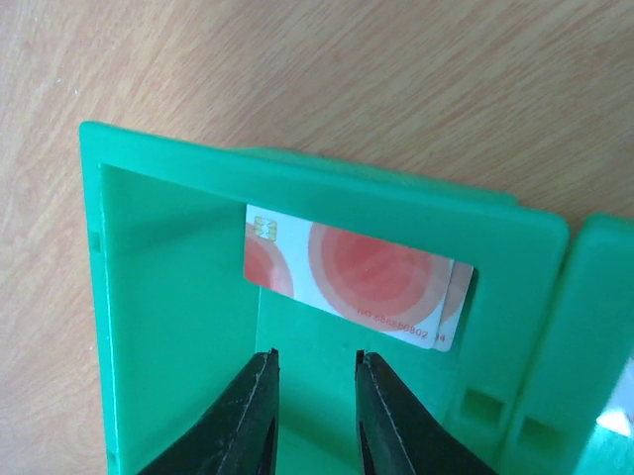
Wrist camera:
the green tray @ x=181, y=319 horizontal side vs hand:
left
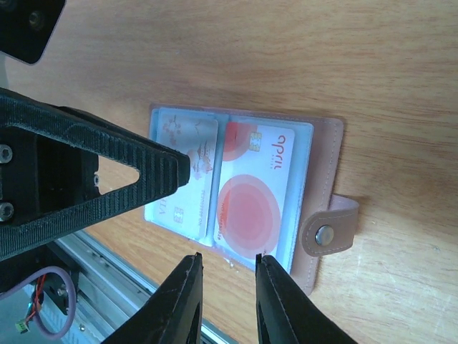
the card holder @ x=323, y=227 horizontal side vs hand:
right
